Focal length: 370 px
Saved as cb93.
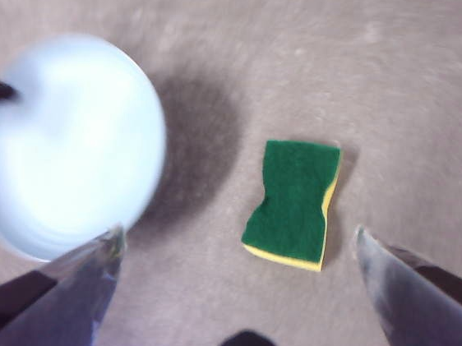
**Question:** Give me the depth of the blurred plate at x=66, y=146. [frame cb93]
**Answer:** 14.5 inches

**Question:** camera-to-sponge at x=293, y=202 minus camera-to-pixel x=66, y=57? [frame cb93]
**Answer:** -2.0 inches

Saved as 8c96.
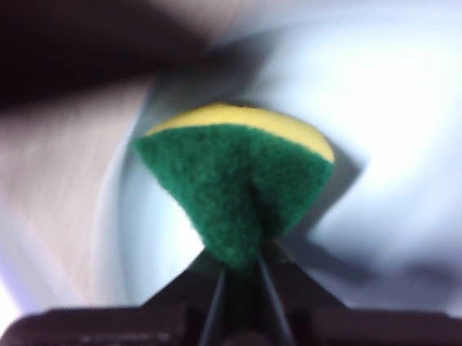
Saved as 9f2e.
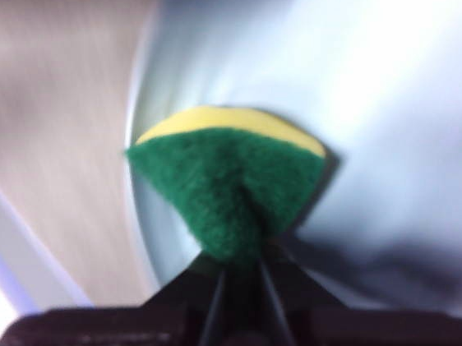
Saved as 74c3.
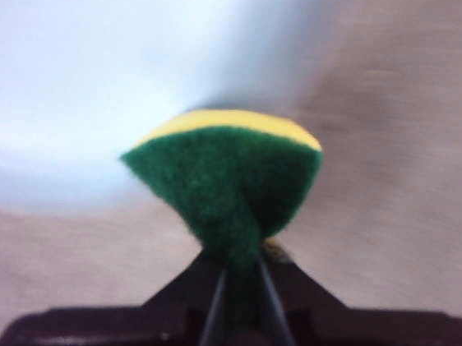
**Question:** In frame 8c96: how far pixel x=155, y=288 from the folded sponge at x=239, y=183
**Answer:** 4.1 inches

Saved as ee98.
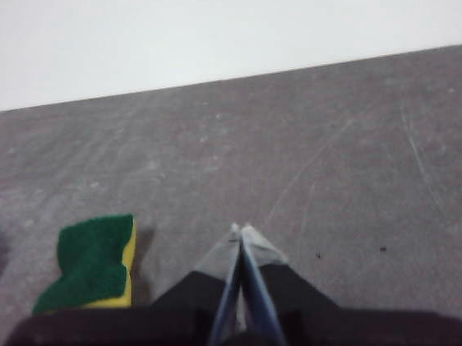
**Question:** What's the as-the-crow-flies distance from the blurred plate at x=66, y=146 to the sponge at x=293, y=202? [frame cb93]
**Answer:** 8.9 inches

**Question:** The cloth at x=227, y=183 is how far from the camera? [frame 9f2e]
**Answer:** 4.3 inches

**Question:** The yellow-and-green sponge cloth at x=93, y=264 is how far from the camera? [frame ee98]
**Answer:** 12.0 inches

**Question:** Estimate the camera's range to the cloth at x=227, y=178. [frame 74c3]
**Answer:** 4.4 inches

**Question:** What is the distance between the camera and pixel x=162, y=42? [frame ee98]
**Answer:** 29.9 inches

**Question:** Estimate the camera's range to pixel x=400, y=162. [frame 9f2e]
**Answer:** 4.4 inches

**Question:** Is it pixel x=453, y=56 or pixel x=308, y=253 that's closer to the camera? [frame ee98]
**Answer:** Pixel x=308, y=253

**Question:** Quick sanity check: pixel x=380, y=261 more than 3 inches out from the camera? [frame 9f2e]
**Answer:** Yes

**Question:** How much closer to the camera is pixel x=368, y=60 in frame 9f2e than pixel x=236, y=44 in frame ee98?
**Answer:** 25.4 inches

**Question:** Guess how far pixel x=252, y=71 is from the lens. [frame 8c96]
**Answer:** 6.4 inches

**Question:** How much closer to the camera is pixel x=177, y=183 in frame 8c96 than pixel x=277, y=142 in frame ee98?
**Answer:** 15.2 inches

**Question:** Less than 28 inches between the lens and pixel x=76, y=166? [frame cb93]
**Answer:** Yes

